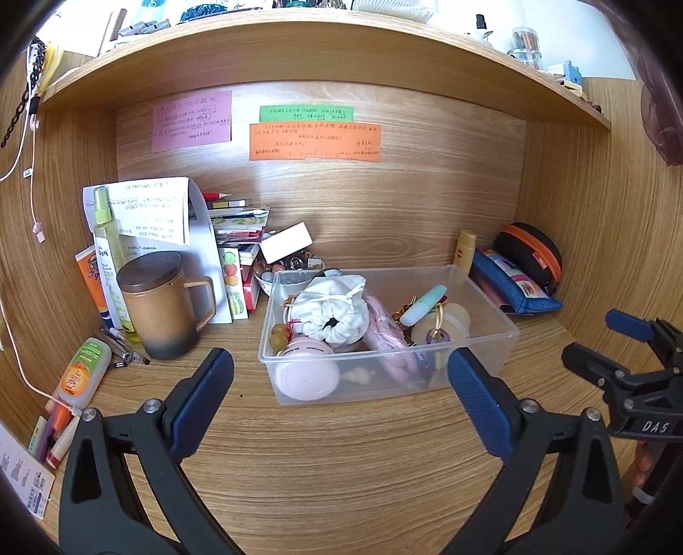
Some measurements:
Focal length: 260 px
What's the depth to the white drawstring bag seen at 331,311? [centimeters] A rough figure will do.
I'd say 23 cm.
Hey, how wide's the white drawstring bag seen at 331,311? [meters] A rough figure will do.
0.08 m or so.
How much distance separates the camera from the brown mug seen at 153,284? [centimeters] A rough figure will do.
Approximately 22 cm.
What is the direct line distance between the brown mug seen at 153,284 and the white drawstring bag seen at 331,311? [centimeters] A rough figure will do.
It's about 19 cm.
